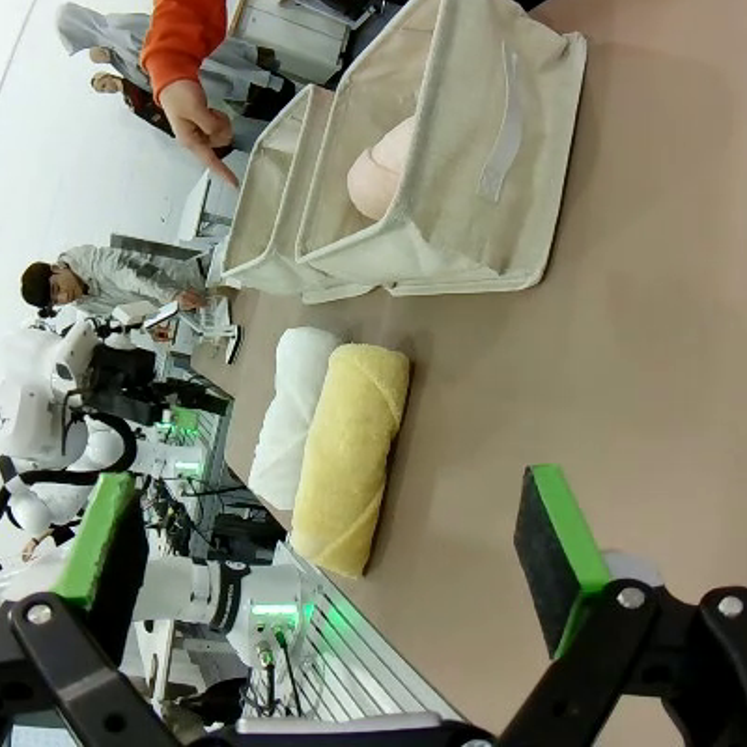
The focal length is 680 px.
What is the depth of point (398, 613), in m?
0.547
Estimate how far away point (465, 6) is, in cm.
45.8
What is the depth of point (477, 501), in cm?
49.3
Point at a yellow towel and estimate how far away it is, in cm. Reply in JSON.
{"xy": [359, 411], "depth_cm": 61.1}
